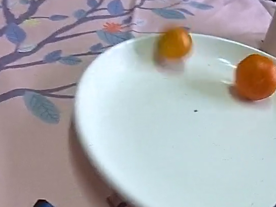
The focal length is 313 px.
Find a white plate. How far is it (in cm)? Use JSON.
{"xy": [208, 174], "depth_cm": 24.2}
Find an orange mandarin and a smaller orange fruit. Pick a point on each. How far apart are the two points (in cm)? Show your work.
Orange mandarin: at (258, 77), depth ~ 30.8 cm
Smaller orange fruit: at (174, 44), depth ~ 32.3 cm
Difference across the image ~ 9.3 cm
Depth difference = 32.3 - 30.8 = 1.5 cm
Total distance = sqrt(difference across the image**2 + depth difference**2) = sqrt(9.3**2 + 1.5**2) = 9.4 cm
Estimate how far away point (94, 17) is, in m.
0.40
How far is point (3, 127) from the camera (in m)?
0.24
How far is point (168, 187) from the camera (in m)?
0.22
